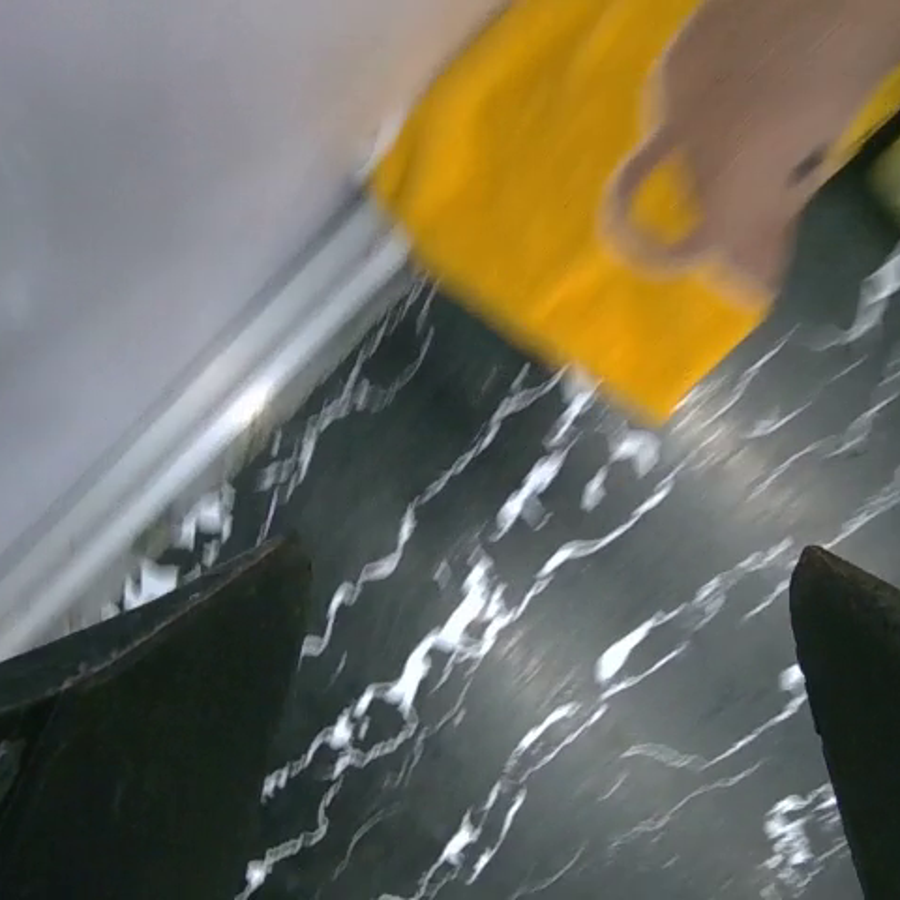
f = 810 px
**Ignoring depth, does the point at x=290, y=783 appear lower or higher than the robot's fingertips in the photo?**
The point at x=290, y=783 is lower in the photo.

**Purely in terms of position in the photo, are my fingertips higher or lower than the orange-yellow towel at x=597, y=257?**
In the photo, the fingertips appear lower than the orange-yellow towel at x=597, y=257.

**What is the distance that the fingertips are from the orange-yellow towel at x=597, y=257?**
Measured at the fingertips, my distance to the orange-yellow towel at x=597, y=257 is 5.2 inches.

